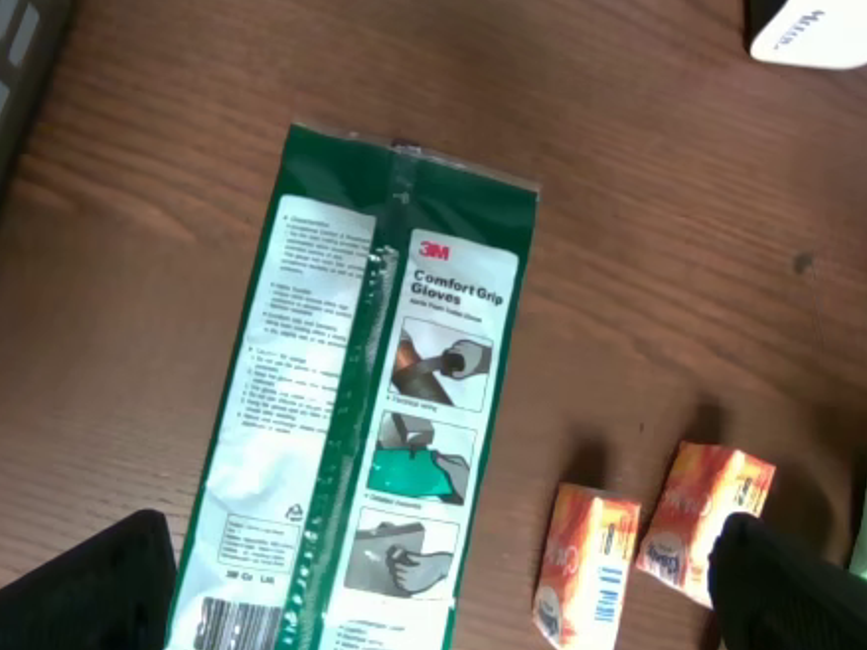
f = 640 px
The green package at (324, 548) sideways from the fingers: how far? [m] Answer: 0.053 m to the left
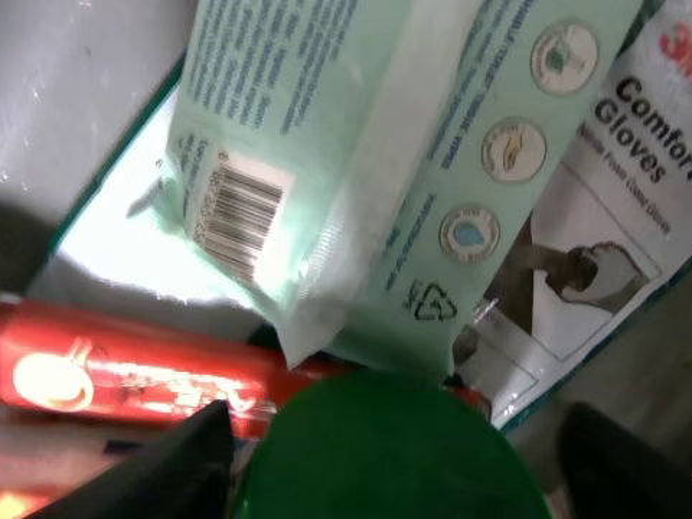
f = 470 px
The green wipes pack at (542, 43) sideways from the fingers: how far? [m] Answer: 0.029 m to the right
